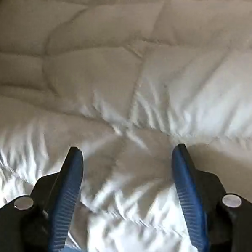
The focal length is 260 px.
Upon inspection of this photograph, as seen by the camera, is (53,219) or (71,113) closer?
(53,219)

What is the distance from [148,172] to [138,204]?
1.5 centimetres

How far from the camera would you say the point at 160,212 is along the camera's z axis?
110mm

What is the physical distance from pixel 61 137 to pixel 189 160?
65 mm

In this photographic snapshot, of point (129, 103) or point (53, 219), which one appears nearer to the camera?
point (53, 219)

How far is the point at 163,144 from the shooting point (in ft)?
0.40

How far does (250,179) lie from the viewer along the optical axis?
4.04 inches

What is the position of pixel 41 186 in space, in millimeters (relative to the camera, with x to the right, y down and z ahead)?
(-31, 23, 89)

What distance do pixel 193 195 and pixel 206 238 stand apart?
0.063 feet

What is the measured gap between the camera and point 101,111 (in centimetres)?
12.9

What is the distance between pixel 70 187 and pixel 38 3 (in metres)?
0.12

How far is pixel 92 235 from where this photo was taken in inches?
4.88

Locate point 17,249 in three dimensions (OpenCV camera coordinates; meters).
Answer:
(-0.028, 0.034, 0.059)

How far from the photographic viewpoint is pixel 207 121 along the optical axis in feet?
0.37

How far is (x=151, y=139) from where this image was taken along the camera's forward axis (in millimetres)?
122

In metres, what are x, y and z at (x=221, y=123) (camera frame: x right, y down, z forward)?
(0.043, 0.000, 0.111)

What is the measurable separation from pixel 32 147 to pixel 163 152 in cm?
6.8

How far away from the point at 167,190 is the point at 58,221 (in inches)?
2.09

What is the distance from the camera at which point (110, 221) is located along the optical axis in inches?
4.77

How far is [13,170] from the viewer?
13.7 cm
